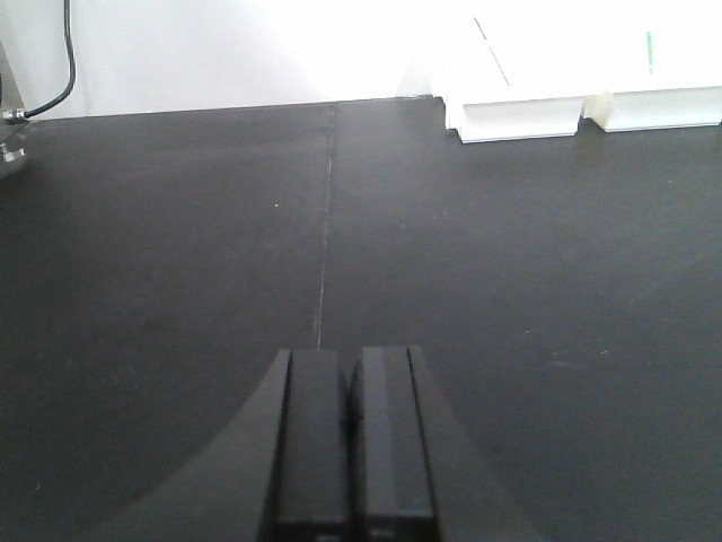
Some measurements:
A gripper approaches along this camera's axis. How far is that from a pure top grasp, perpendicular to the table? 57 degrees.
